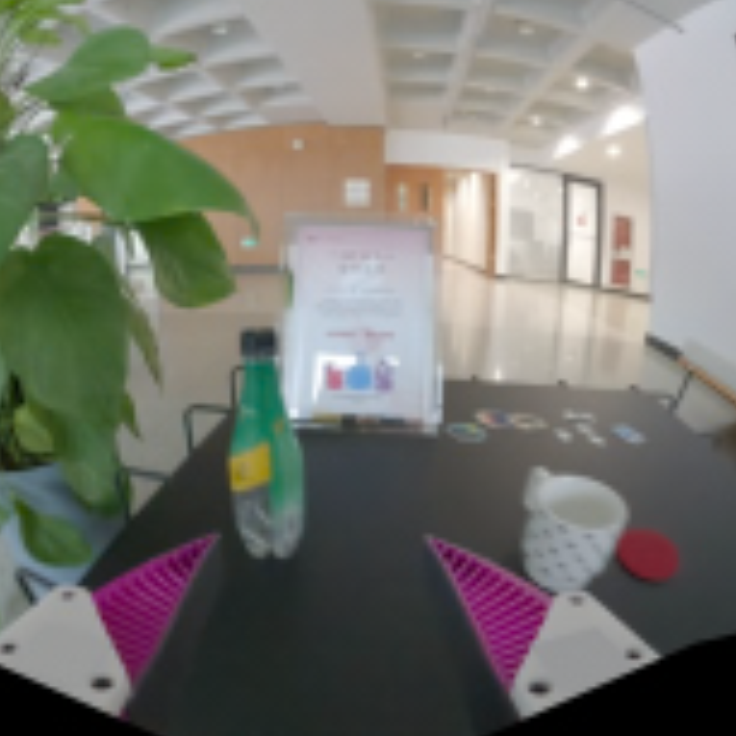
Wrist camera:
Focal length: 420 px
Input: Which is farther out, the spot at pixel (x=233, y=632) or the large leafy potted plant at pixel (x=2, y=257)?
Output: The spot at pixel (x=233, y=632)
Input: Depth to the pale cup at pixel (x=574, y=531), please.
Output: 29.4 centimetres
Input: Now determine: the spot at pixel (x=50, y=348) or the spot at pixel (x=396, y=478), which is farther from the camera?
Output: The spot at pixel (x=396, y=478)
Input: Compute the norm of the vector from the dark table at pixel (x=363, y=642) to the pale cup at pixel (x=574, y=531).
Output: 18.9 centimetres
Input: distance the large leafy potted plant at pixel (x=2, y=257) and the spot at pixel (x=50, y=348)
Output: 17.4 centimetres
Input: Nearer to camera: the white sign stand at pixel (x=363, y=319), or the dark table at pixel (x=363, y=642)?
Output: The dark table
